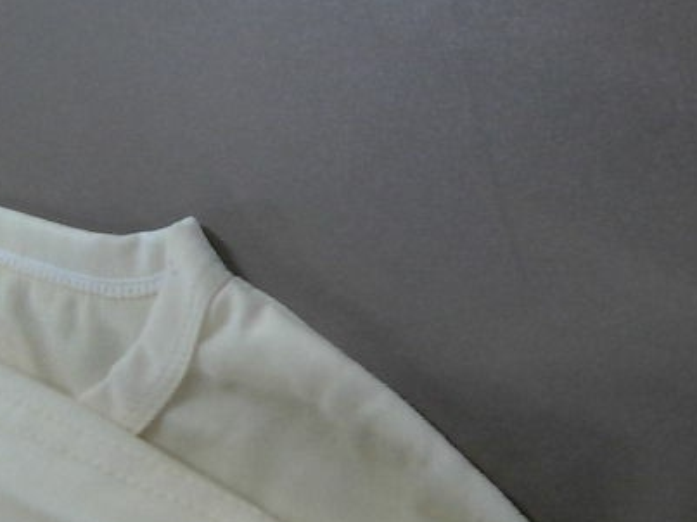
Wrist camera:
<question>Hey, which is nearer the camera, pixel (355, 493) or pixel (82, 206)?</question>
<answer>pixel (355, 493)</answer>
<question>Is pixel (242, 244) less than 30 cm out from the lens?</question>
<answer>Yes.</answer>
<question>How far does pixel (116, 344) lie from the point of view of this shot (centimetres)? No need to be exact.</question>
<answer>21</answer>
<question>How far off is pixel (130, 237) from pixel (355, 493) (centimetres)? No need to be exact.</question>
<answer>9</answer>
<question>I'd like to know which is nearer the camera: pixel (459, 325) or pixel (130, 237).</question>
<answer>pixel (459, 325)</answer>
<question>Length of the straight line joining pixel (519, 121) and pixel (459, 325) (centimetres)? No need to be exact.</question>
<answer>5</answer>
